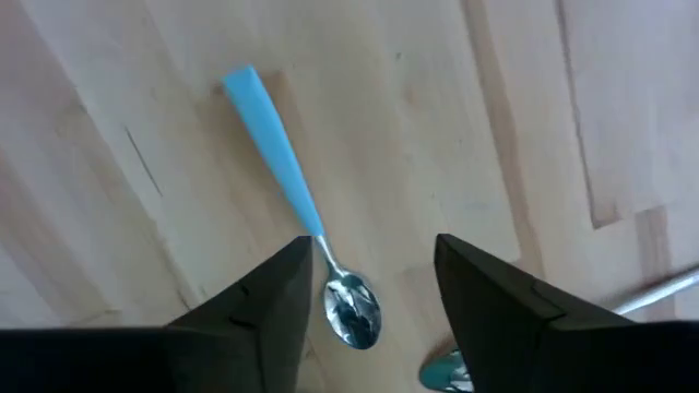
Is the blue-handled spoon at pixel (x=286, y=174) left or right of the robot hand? left
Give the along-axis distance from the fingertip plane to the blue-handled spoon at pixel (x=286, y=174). about 3.5 inches
